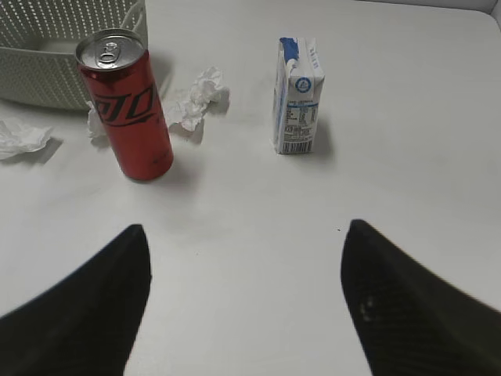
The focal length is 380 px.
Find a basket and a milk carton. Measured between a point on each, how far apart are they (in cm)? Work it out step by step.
Basket: pixel (42, 31), depth ≈ 54.3 cm
Milk carton: pixel (300, 74), depth ≈ 34.2 cm
Offset in the image plane ≈ 35.4 cm
Depth offset = 54.3 - 34.2 = 20.1 cm
Straight-line distance = √(offset in the image plane² + depth offset²) = √(35.4² + 20.1²) = 40.7 cm
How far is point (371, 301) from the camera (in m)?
0.099
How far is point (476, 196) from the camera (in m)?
0.387
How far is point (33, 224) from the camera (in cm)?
36.2
